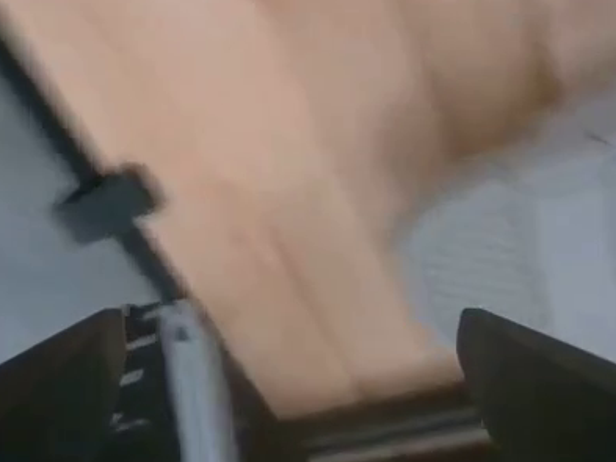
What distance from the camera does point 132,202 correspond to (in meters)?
0.242

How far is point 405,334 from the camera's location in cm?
27.9

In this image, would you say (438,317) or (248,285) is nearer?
(438,317)

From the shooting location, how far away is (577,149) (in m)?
0.157

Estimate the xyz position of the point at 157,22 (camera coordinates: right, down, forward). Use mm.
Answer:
(-62, -86, 204)

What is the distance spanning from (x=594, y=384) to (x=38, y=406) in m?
0.078

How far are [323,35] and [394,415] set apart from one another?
210mm

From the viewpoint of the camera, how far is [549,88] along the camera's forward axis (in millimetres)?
208

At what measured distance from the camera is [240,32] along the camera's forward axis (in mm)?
204

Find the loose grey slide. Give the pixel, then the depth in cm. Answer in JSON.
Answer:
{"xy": [602, 251], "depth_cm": 16.6}

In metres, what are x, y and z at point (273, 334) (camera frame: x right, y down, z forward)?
(-0.020, 0.059, 0.288)

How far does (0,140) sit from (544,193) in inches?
47.29

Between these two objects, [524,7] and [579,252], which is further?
[524,7]

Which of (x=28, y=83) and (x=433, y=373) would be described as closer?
(x=28, y=83)

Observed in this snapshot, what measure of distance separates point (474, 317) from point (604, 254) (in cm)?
8.3

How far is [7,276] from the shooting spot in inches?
50.55

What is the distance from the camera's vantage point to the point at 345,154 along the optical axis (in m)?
0.228

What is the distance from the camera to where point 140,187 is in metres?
0.240
